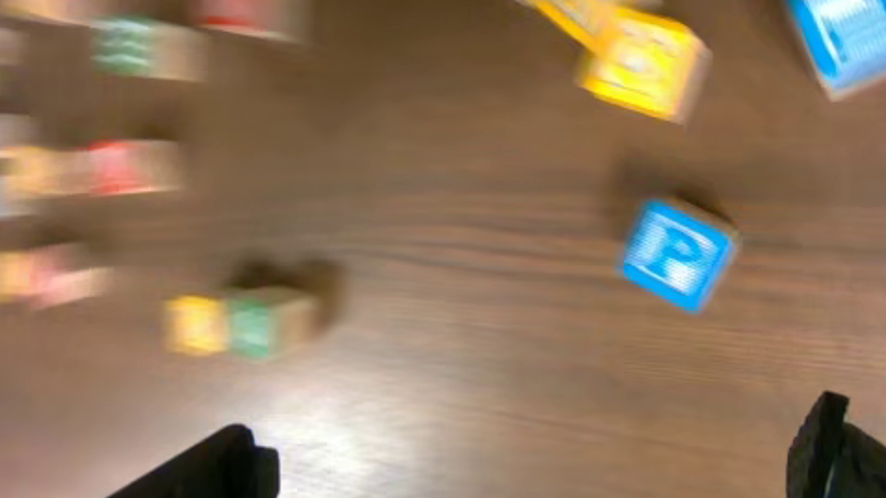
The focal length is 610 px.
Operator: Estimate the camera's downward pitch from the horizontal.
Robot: 57°
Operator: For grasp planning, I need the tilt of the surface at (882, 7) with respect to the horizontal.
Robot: 5°
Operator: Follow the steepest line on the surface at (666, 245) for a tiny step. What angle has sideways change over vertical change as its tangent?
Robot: 88°
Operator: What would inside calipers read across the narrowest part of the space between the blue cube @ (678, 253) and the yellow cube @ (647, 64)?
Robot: 3 cm
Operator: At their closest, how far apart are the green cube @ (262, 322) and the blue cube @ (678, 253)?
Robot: 19 cm
